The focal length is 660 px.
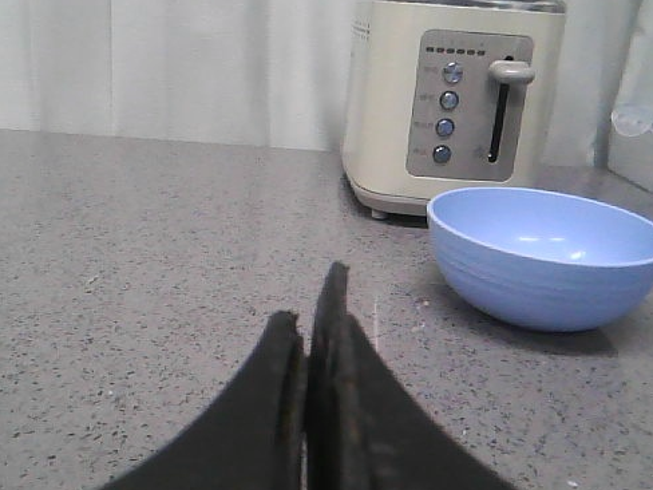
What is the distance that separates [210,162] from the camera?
67.6cm

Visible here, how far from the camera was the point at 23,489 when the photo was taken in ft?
0.774

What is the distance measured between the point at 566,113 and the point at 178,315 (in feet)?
1.871

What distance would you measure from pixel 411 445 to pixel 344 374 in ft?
0.060

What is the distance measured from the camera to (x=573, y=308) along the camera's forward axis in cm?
33.6

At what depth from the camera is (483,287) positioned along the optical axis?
1.146 feet

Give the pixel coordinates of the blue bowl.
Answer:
[549, 256]

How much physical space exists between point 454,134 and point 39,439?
350 millimetres

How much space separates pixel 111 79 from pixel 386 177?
1.269 feet

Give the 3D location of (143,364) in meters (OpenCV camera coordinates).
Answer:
(-0.086, 0.056, 0.313)

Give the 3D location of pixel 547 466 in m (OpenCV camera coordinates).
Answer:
(0.087, 0.087, 0.267)

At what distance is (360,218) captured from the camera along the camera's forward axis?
53.8 cm

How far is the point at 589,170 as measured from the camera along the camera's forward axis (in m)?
0.766

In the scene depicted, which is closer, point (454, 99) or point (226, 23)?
point (454, 99)

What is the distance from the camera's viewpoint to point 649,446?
0.936 feet

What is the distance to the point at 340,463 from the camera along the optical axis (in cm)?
7.3

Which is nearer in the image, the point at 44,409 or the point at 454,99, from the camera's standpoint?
the point at 44,409

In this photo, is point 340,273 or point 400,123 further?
point 400,123
